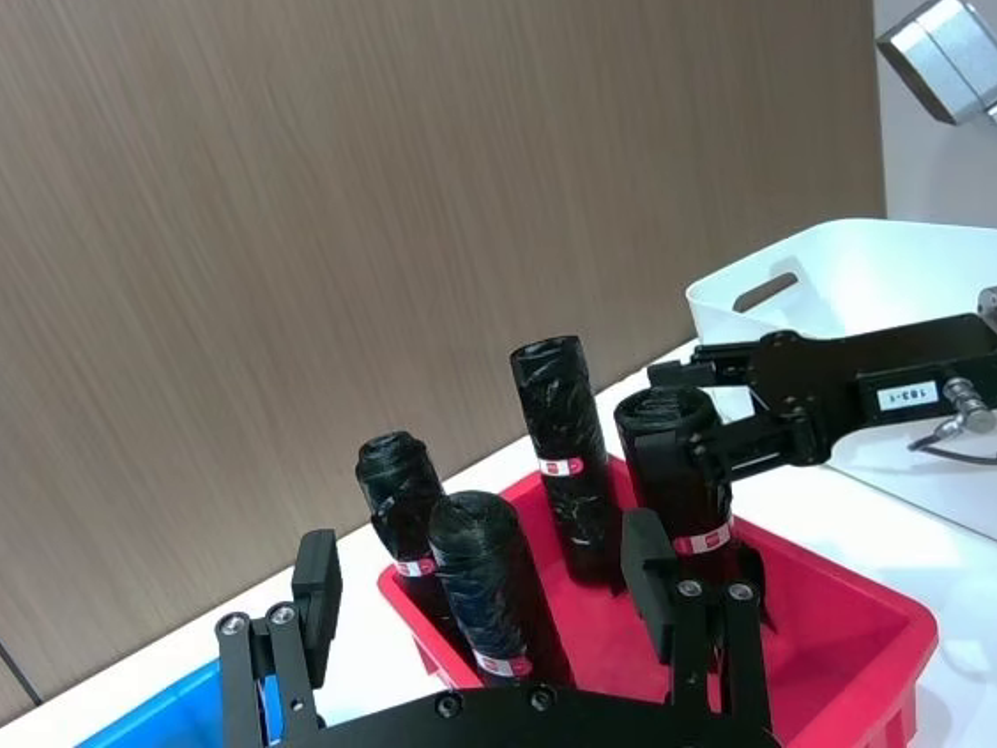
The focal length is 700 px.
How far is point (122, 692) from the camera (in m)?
0.503
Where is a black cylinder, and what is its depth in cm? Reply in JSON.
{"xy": [487, 570], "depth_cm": 29.0}
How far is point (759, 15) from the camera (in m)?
0.705
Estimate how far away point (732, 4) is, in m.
0.688
